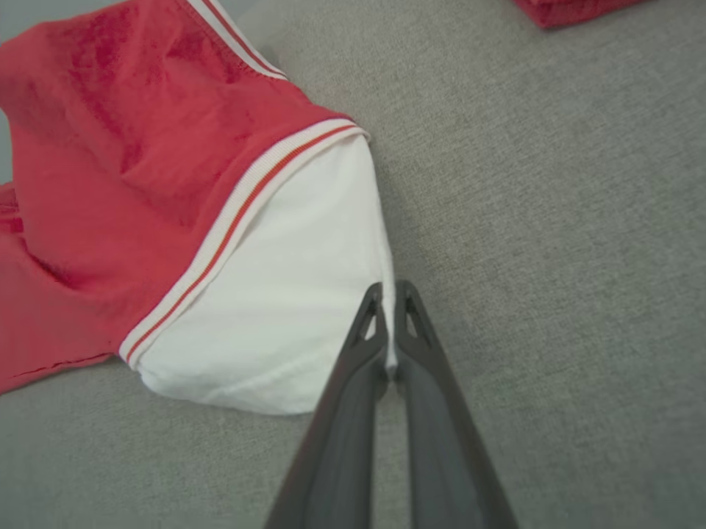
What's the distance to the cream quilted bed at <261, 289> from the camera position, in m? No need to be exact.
not in this picture
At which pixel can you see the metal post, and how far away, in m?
metal post not found
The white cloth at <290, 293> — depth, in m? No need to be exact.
0.14
